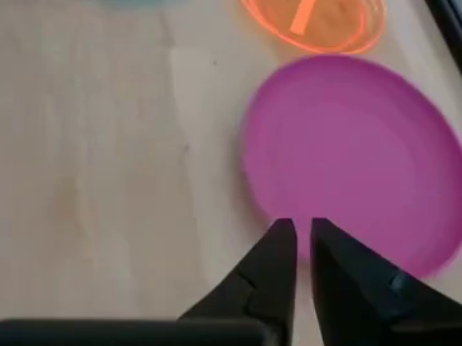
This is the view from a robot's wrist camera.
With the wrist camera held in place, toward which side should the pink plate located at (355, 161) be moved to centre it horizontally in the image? left
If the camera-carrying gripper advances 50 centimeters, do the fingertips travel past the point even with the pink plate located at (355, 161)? yep
